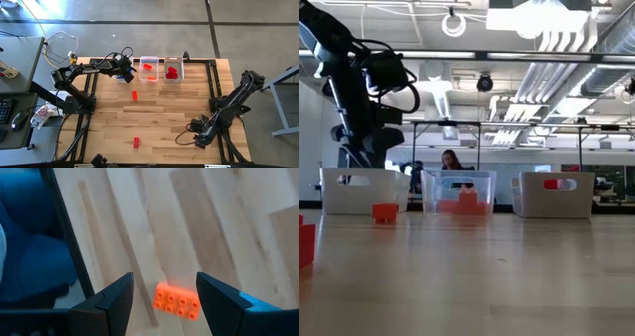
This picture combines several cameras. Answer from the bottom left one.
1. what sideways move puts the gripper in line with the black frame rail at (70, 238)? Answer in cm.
Just about 15.8 centimeters to the left.
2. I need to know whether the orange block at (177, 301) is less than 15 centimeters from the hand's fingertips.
Yes.
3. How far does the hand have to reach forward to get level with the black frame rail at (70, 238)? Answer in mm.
164 millimeters along the approach axis.
